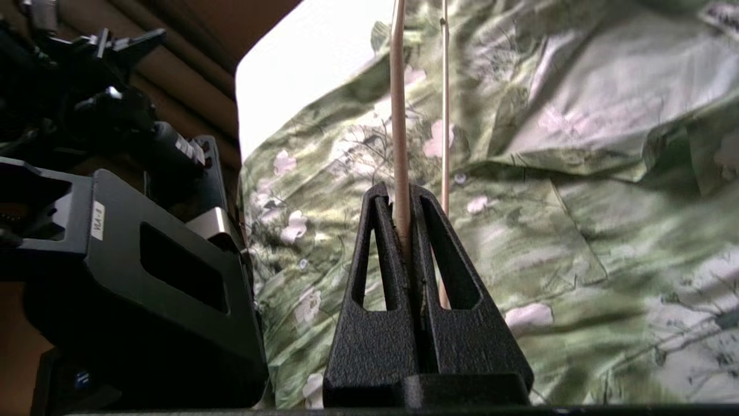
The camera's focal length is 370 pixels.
Compute the depth of the shirt located at (577,201) in camera coordinates. Give it in metres. Round it. Answer in a sentence.
The shirt located at (577,201) has a depth from the camera of 0.32 m.
Compute the depth of the point at (510,158) in camera coordinates. Give it in metres. Round it. Answer in a sentence.
The point at (510,158) has a depth from the camera of 0.35 m.
Compute the depth of the point at (56,68) in camera coordinates. Give it in metres. Round it. Answer in a sentence.
The point at (56,68) has a depth from the camera of 0.49 m.
Compute the depth of the point at (558,375) in camera coordinates. Give it in metres. Round it. Answer in a sentence.
The point at (558,375) has a depth from the camera of 0.27 m.
Compute the depth of the point at (186,205) in camera coordinates. Give it in metres. Round it. Answer in a sentence.
The point at (186,205) has a depth from the camera of 0.64 m.
Compute the depth of the point at (28,251) in camera coordinates. Give it in metres. Round it. Answer in a sentence.
The point at (28,251) has a depth from the camera of 0.26 m.
I want to know how far the point at (656,282) is from the camera. Give it in metres. Round it. Answer in a sentence.
The photo places the point at (656,282) at a depth of 0.27 m.
